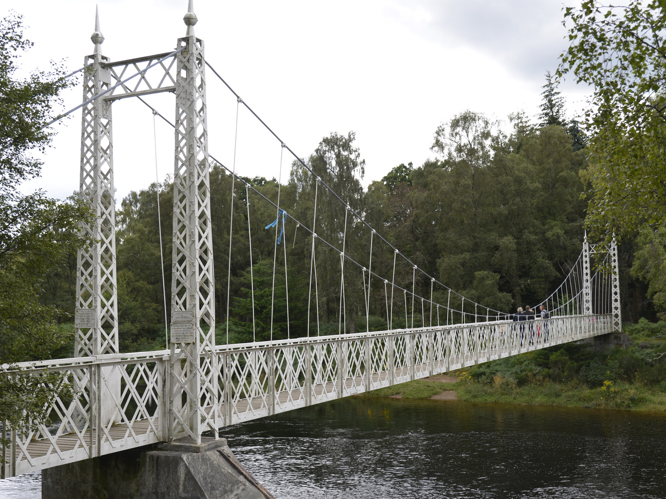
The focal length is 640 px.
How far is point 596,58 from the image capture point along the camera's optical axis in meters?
6.53

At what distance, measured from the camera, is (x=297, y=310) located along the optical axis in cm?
3179

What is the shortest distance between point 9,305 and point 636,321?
110 ft

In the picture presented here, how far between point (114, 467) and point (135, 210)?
3792 centimetres

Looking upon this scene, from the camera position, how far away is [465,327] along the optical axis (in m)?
16.7

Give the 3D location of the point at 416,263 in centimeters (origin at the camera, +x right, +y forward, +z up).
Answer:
(443, 3392, -74)

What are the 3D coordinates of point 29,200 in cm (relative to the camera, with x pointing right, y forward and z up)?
(-259, 551, 42)

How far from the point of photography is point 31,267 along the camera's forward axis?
5469 millimetres

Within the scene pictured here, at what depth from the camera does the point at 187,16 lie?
8.53 m

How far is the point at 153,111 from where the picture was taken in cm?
1035

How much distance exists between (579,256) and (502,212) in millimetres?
4136

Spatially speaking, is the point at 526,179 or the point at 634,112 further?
the point at 526,179

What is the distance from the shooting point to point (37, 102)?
19.1 feet

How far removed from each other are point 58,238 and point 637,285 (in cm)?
3212

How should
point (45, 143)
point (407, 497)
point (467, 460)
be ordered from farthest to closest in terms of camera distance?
point (467, 460) → point (407, 497) → point (45, 143)

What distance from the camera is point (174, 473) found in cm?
757

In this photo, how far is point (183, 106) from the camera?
8491 mm

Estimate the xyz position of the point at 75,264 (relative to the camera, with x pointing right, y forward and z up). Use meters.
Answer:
(-13.42, 33.68, -0.81)

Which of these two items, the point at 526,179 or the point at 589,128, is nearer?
the point at 589,128

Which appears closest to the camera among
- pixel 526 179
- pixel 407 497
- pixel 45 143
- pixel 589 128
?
pixel 45 143

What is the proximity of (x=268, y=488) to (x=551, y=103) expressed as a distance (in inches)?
1478

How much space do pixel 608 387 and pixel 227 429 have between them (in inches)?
553

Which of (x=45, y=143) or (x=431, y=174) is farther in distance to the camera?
(x=431, y=174)
